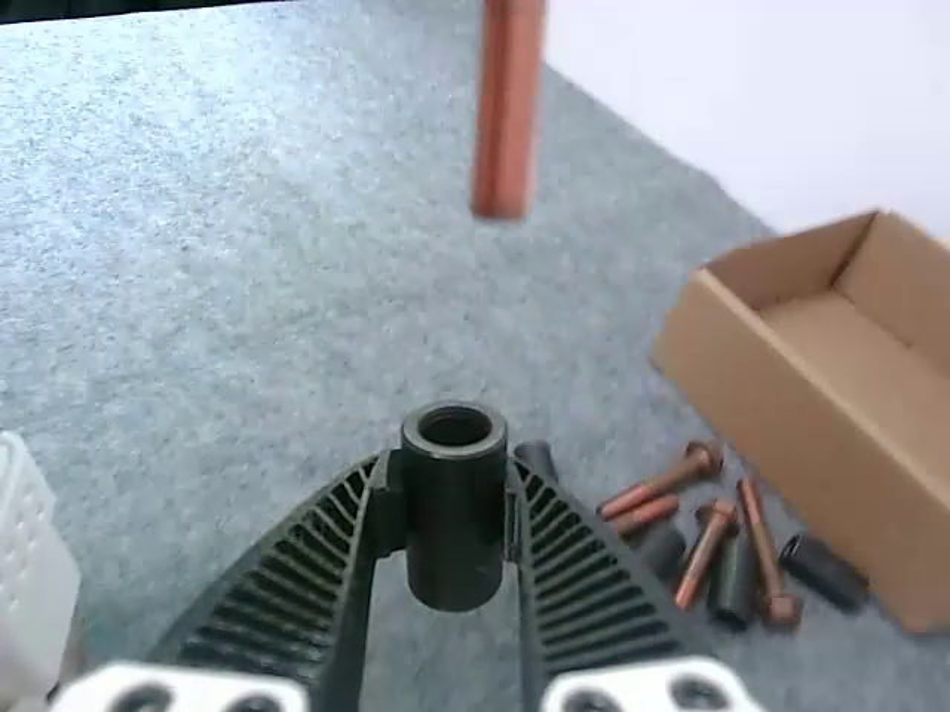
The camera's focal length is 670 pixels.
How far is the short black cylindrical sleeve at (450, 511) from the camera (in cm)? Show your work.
Actual size ~ 4.2 cm
Edges: (450, 402), (450, 611)
Apparent size = 611 - 402 = 209 px
Depth = focal length * actual size / apparent size = 670 * 4.2 / 209 = 13.5 cm
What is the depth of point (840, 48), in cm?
44.5
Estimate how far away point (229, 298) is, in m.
0.364
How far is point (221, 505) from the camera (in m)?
0.286
